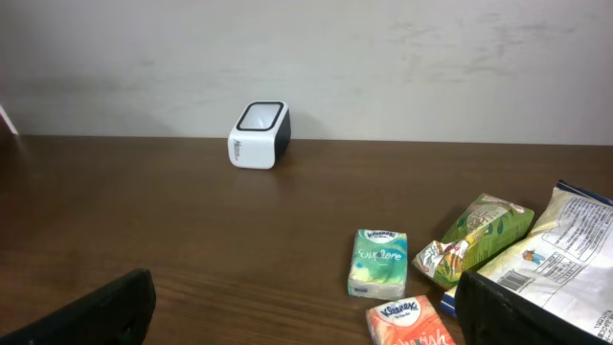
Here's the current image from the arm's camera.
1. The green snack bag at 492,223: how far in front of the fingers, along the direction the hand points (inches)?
About 6.8 inches.
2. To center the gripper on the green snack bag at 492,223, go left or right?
Right.
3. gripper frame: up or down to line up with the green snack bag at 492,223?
Down.
